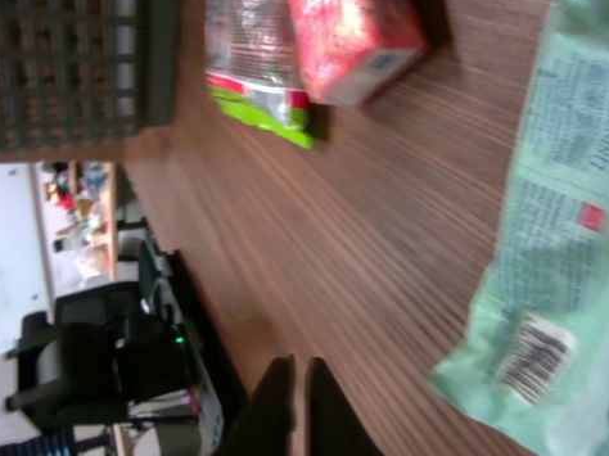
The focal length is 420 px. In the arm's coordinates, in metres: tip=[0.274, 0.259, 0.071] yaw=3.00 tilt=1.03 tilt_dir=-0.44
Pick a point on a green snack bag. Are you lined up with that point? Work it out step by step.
Green snack bag: at (578, 368)
Spot straight below the gripper: (483, 316)
Gap right in the image ≈ 0.030 m
Gap up in the image ≈ -0.002 m
Image right, in the arm's axes = (cos(yaw), sin(yaw)) = (cos(3.00), sin(3.00)) = (-0.990, 0.141)
Image up, in the arm's axes = (-sin(yaw), cos(yaw)) = (-0.141, -0.990)
Move = gap right × image right + gap up × image up = 0.030 × (-0.990, 0.141) + (-0.002) × (-0.141, -0.990) = (-0.029, 0.006) m
New position = tip + move = (0.274, 0.259) + (-0.029, 0.006) = (0.245, 0.265) m
Length of the move = √((-0.029)² + 0.006²) = 0.030 m
Lined up (within 0.02 m)? 0.030 ≥ 0.02, so no
